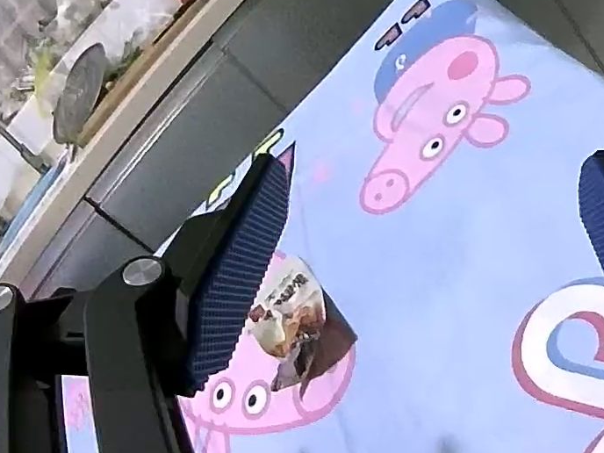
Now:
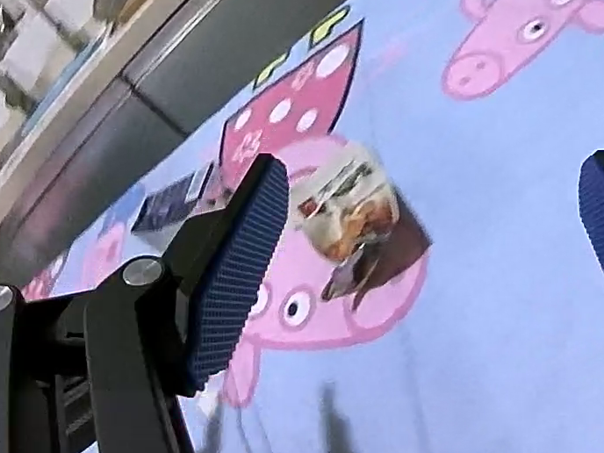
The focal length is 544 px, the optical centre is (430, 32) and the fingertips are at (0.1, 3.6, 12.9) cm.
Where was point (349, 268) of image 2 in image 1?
[291, 363]
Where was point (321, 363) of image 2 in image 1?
[278, 442]
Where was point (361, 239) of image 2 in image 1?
[297, 339]
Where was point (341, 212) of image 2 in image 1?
[282, 316]
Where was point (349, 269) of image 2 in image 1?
[291, 365]
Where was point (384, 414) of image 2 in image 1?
out of view
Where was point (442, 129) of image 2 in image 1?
[362, 240]
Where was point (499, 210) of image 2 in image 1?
[410, 307]
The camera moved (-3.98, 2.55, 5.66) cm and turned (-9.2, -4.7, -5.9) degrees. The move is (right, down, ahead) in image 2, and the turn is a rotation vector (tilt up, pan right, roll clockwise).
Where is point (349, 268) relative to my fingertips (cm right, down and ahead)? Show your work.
In image 1: (291, 363)
Lens distortion: too large to triangulate
Depth by eye ~ 28.7 cm
Right of the camera ~ -4.6 cm
Down from the camera ~ 13.5 cm
From the fingertips = (right, down, depth) - fingertips = (-4.6, 13.5, 28.7) - (0.1, 3.6, 12.9) = (-4.7, 9.9, 15.8) cm
Would closing now pinch that exact spot? no
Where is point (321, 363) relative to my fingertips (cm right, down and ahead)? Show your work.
In image 1: (278, 442)
Lens distortion: too large to triangulate
Depth by eye ~ 27.2 cm
Right of the camera ~ -6.4 cm
Down from the camera ~ 19.5 cm
From the fingertips = (right, down, depth) - fingertips = (-6.4, 19.5, 27.2) - (0.1, 3.6, 12.9) = (-6.5, 15.9, 14.3) cm
Would closing now pinch that exact spot? no
